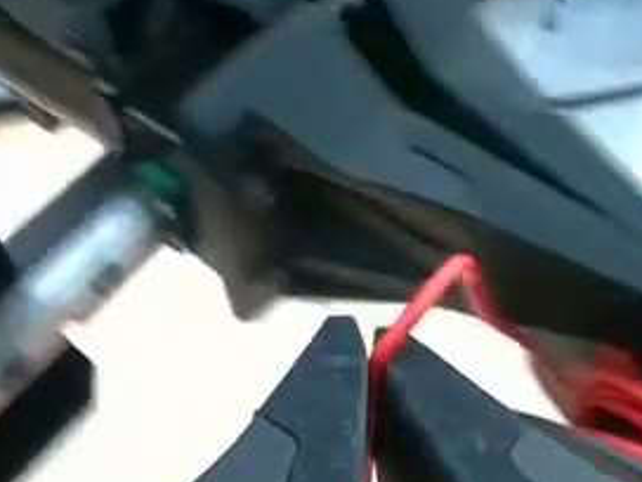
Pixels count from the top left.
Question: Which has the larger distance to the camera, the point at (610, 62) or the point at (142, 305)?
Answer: the point at (610, 62)

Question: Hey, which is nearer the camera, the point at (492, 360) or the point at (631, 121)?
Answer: the point at (492, 360)

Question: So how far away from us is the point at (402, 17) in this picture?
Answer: approximately 12 cm

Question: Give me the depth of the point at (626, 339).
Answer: approximately 12 cm

